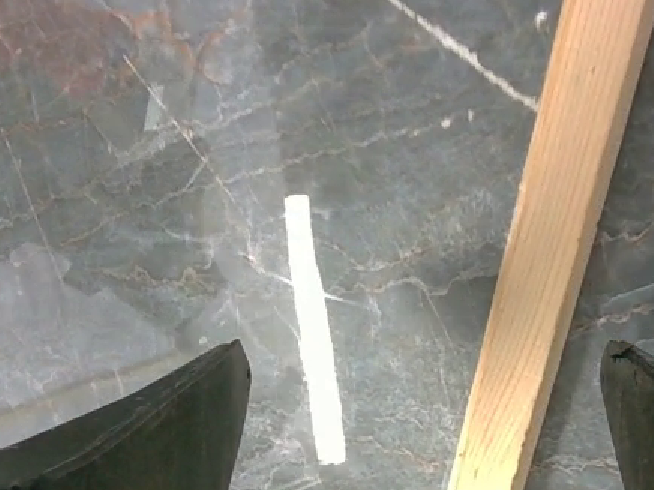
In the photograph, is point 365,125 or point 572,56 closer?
point 572,56

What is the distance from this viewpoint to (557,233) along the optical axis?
15.7 cm

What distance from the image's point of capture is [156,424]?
0.339 feet

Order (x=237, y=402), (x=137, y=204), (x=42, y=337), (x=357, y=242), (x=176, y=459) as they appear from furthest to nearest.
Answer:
1. (x=42, y=337)
2. (x=137, y=204)
3. (x=357, y=242)
4. (x=237, y=402)
5. (x=176, y=459)

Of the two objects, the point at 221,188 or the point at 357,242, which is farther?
the point at 221,188

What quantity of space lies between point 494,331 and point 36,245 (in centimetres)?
18.5

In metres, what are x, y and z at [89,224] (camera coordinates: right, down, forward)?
(-0.084, -0.007, 0.252)

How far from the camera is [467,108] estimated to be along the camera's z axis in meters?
0.168

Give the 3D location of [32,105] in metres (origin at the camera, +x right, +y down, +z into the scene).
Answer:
(-0.105, -0.050, 0.257)

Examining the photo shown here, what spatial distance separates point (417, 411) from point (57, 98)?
0.553 ft

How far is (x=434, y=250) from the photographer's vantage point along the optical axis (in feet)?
0.586

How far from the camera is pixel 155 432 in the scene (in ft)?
0.336

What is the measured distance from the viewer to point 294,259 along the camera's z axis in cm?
20.4

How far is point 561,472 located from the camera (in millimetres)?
167

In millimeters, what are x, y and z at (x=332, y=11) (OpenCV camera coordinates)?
(2, -65, 185)

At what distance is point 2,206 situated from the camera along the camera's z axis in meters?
0.276

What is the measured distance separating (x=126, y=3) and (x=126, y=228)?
0.074 metres

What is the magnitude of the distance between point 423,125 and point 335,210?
0.037 meters

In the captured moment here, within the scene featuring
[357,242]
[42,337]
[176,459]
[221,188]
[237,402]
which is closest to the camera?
[176,459]

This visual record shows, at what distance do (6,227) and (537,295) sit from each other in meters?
0.213

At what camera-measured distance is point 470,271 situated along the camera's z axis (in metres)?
0.173

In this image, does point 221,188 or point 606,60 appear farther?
point 221,188

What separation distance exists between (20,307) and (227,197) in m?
0.119
